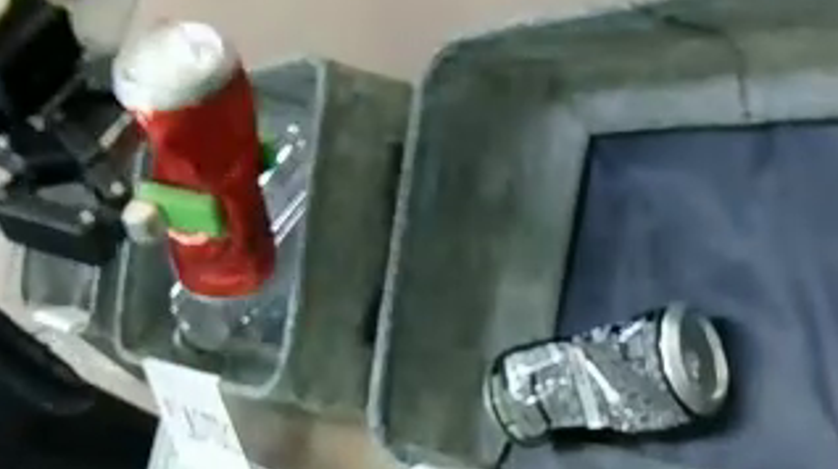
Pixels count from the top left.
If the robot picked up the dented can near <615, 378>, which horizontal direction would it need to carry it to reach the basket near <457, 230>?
Left.
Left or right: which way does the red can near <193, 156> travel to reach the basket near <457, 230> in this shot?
Right.
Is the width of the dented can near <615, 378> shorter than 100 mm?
Yes.
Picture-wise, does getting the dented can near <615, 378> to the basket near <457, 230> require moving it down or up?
Up.
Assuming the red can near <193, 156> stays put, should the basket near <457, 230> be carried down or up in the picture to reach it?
Up.
